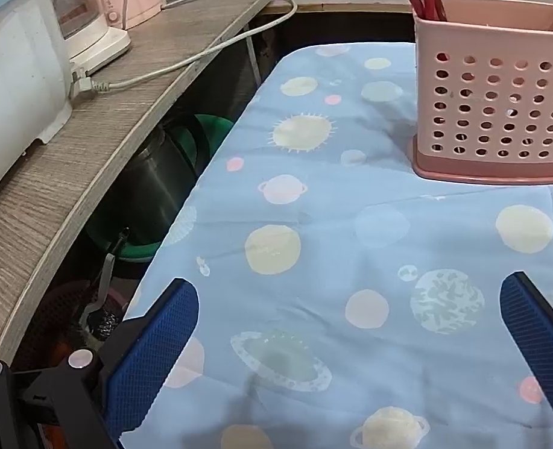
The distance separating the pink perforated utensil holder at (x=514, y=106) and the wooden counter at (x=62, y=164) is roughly 40.7 cm.
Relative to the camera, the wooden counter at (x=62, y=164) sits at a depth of 32.7 cm.
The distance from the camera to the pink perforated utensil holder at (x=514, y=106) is 22.0 cm.
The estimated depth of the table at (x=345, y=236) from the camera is 28.9 cm.
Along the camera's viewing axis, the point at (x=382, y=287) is 25.5 cm out.
